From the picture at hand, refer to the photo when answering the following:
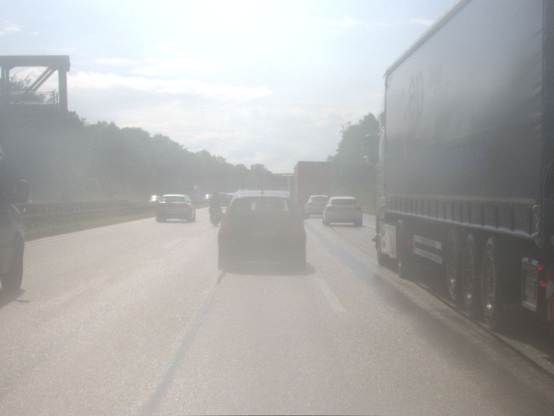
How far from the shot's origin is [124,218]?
5962 cm

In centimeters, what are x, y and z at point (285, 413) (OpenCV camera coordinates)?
(6, 145, 845)

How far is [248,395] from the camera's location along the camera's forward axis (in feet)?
29.7

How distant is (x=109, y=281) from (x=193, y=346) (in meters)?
8.80

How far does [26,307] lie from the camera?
15971mm

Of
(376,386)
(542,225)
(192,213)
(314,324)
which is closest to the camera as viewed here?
(376,386)

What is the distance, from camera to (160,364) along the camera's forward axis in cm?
1088

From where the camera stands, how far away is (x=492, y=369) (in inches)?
411

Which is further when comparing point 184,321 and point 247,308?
point 247,308

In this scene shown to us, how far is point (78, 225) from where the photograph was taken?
46.0 metres

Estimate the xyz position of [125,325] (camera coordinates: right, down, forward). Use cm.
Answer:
(-179, 138, 1402)

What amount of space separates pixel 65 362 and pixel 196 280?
1000 centimetres

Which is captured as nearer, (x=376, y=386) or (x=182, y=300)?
(x=376, y=386)

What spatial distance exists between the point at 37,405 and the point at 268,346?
3.94 meters

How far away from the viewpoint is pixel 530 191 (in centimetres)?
1127

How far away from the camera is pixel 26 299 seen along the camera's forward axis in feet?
56.4

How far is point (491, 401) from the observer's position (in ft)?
29.8

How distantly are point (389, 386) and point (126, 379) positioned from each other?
85.3 inches

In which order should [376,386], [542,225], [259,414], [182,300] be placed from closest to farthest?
[259,414], [376,386], [542,225], [182,300]

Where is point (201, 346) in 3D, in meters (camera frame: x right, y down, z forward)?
(-0.77, 1.41, 12.16)

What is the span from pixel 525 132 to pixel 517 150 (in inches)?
22.3

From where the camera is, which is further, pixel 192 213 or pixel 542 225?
pixel 192 213

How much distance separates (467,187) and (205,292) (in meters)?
5.24
